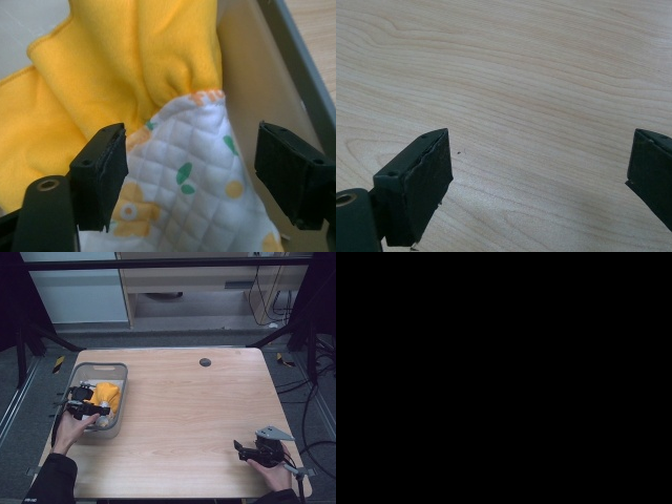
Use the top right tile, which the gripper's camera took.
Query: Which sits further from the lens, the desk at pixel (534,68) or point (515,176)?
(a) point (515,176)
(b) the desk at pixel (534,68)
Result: b
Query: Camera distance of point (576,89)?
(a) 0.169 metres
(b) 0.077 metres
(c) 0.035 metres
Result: a
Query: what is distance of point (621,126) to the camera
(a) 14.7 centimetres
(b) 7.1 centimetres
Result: a
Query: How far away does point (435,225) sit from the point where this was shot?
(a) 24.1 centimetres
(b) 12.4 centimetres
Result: b
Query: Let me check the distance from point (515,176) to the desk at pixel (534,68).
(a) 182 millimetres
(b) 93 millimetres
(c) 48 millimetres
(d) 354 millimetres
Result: b
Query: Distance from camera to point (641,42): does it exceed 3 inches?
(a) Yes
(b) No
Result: a
